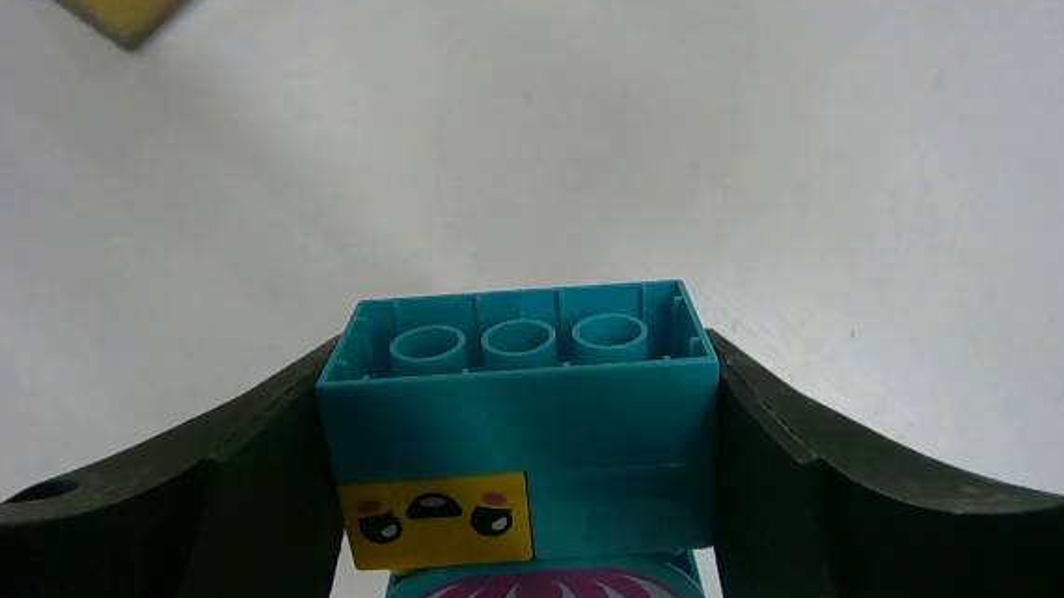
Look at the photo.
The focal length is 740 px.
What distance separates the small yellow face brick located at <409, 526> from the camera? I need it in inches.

~4.7 inches

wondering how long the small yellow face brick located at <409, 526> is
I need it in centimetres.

~3.0 centimetres

